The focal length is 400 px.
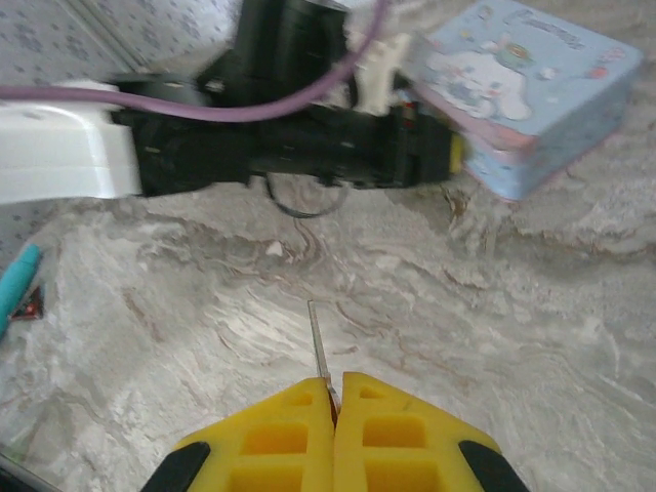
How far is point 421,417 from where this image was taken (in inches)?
2.78

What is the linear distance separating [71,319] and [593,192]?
62.1cm

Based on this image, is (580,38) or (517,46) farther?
(517,46)

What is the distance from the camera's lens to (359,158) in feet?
1.023

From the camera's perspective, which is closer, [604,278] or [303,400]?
[303,400]

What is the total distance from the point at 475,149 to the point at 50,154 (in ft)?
0.997

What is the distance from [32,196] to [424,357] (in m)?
0.291

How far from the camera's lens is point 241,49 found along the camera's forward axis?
0.802 feet

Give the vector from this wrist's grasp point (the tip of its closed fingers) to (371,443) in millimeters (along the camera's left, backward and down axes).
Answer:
(-7, 22, 0)

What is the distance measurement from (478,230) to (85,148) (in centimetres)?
30.7

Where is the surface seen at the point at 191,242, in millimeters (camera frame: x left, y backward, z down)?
(176, -510, -5)

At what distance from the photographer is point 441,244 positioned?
1.211 ft

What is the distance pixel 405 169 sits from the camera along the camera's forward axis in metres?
0.315

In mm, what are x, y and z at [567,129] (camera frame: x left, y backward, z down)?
(-186, -310, -91)

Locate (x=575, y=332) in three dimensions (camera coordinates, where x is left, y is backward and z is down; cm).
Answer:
(-18.0, -29.1, 6.3)

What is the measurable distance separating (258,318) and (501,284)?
0.234 m

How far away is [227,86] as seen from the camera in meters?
0.261

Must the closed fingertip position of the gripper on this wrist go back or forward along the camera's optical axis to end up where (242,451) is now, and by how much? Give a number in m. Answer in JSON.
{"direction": "back", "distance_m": 0.029}

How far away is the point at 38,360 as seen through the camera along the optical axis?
51.9cm

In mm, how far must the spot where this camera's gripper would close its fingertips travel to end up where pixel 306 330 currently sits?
294

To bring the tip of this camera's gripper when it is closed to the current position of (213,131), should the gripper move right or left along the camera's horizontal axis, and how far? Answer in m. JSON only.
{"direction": "left", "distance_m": 0.072}

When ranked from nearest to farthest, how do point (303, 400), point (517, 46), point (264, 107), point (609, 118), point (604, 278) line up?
point (303, 400), point (264, 107), point (604, 278), point (609, 118), point (517, 46)

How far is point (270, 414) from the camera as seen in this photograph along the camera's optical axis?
7.3cm

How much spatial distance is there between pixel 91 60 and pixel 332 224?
72.4 cm

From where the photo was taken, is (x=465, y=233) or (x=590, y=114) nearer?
(x=590, y=114)

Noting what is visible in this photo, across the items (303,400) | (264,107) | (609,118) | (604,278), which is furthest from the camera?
(609,118)

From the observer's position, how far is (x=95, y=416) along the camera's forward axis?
434mm
